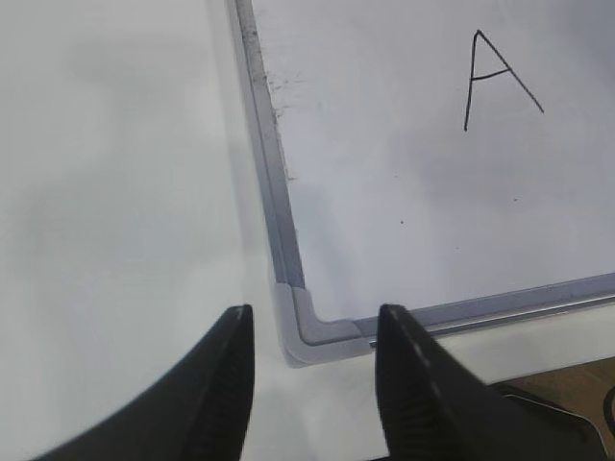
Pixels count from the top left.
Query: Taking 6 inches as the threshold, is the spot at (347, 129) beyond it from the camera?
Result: yes
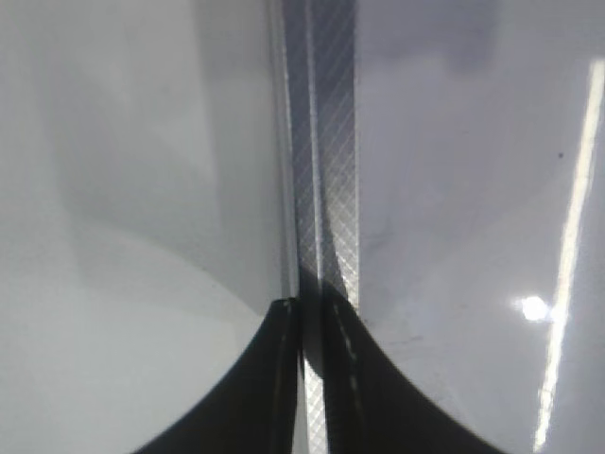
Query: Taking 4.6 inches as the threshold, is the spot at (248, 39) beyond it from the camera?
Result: no
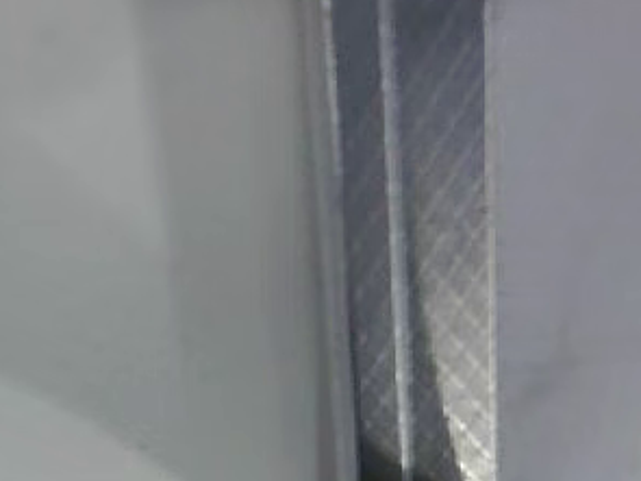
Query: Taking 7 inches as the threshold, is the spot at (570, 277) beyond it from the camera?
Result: no
